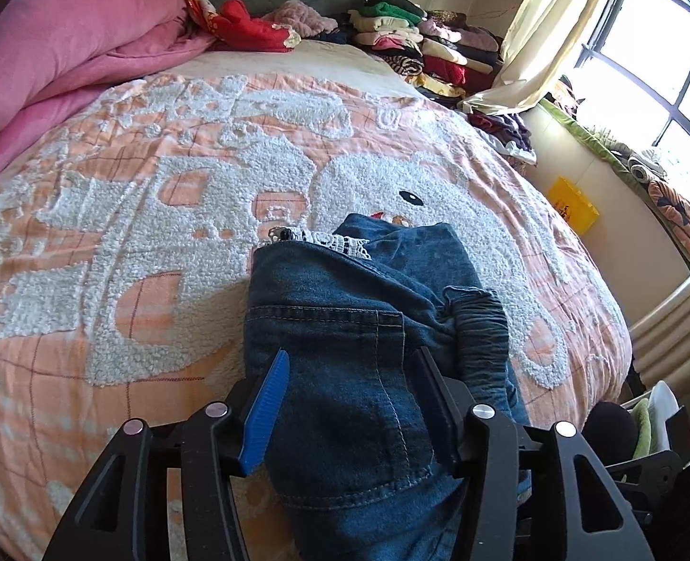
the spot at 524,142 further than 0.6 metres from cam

yes

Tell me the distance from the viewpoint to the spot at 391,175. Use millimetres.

Around 340 millimetres.

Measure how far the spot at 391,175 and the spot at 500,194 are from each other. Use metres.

Approximately 0.199 metres.

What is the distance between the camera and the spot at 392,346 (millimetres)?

I'd say 140 millimetres.

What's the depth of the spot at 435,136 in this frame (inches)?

Its depth is about 20.1 inches.

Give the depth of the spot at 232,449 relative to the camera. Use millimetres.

It's roughly 64 millimetres from the lens.

